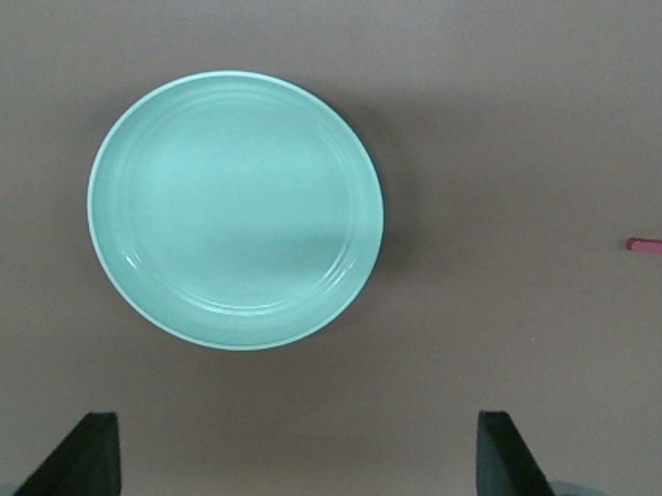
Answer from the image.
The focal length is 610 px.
In end-effector terms, how much left/right and up/down until the tool tip points at the green plate at (235, 212)? In cm, please. Reply in plain English.
Answer: In the plane at right angles to the fingers, the tool must move to align with the green plate at (235, 212) by 6 cm left and 3 cm up.
How far in front of the end effector tip, along its axis, is the green plate at (235, 212)? In cm, please. Reply in plain English.
Answer: The remaining forward travel before the fingers are even with the green plate at (235, 212) is 27 cm.
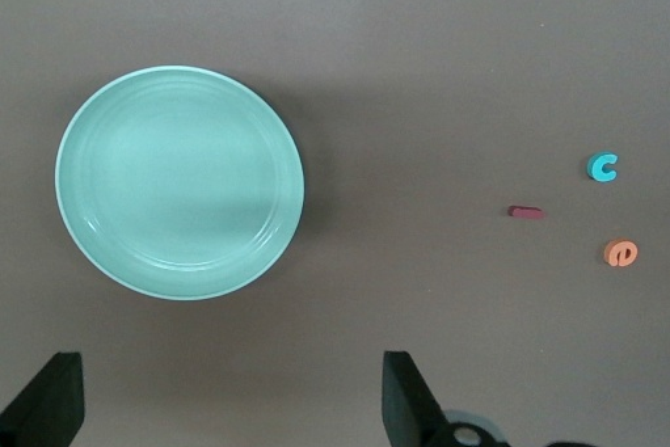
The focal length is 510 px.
In end-effector terms, how much left/right and up/down until the tool tip points at the green plate at (178, 181)? In cm, please. Reply in plain English.
Answer: In the plane at right angles to the fingers, the tool must move to align with the green plate at (178, 181) by 6 cm left and 3 cm up.
How far in front of the end effector tip, along its axis, is the green plate at (178, 181)? In cm, please. Reply in plain English.
Answer: The remaining forward travel before the fingers are even with the green plate at (178, 181) is 27 cm.
